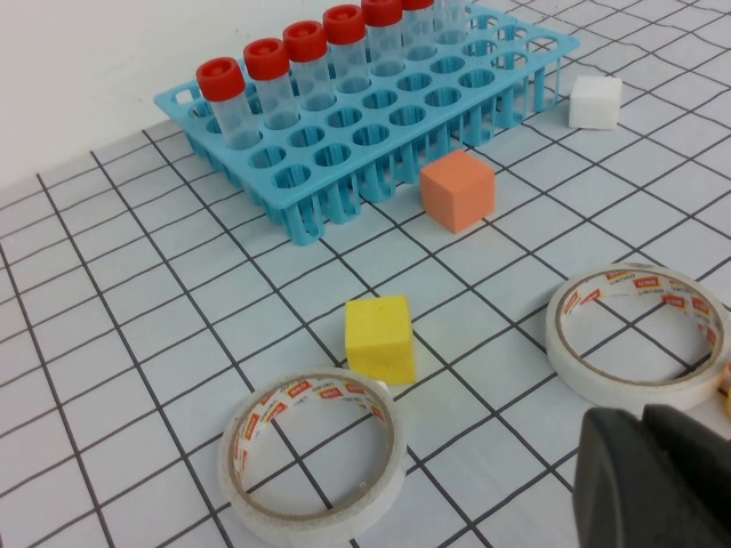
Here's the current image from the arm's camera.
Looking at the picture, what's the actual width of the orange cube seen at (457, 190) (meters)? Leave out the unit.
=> 0.054
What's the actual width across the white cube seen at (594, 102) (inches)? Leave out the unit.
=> 1.4
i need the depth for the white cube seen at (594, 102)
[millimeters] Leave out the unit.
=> 517
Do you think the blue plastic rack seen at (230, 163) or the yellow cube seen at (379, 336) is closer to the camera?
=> yellow cube
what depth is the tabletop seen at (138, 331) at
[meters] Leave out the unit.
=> 0.437
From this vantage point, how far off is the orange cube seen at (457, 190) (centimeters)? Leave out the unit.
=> 44.2
